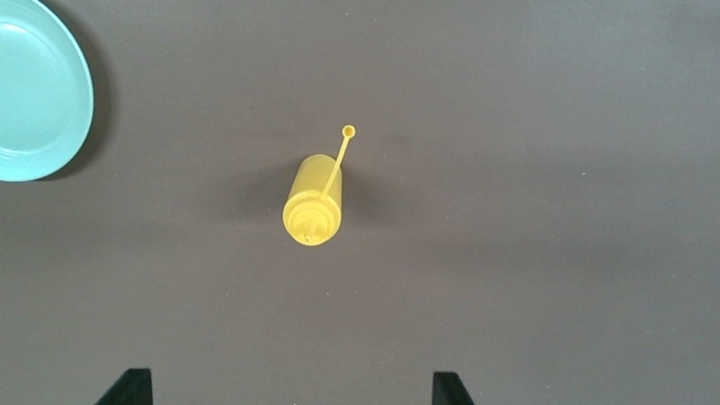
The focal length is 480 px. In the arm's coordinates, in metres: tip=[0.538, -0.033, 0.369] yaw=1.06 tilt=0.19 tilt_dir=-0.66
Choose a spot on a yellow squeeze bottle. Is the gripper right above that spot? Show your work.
Yellow squeeze bottle: at (313, 211)
Where the gripper would land: (318, 205)
Offset right in the picture ~ -0.004 m
Offset up in the picture ~ -0.005 m
Picture right, in the arm's axes = (cos(yaw), sin(yaw)) = (cos(1.06), sin(1.06)) = (0.489, 0.872)
Picture up, in the arm's axes = (-sin(yaw), cos(yaw)) = (-0.872, 0.489)
Move = offset right * picture right + offset up * picture up = -0.004 * (0.489, 0.872) + (-0.005) * (-0.872, 0.489) = (0.002, -0.006) m
Target = tip + move = (0.538, -0.033) + (0.002, -0.006) = (0.540, -0.039) m
Distance to move = sqrt(0.002**2 + (-0.006)**2) = 0.006 m
Lined up (within 0.02 m)? 0.006 < 0.02, so yes
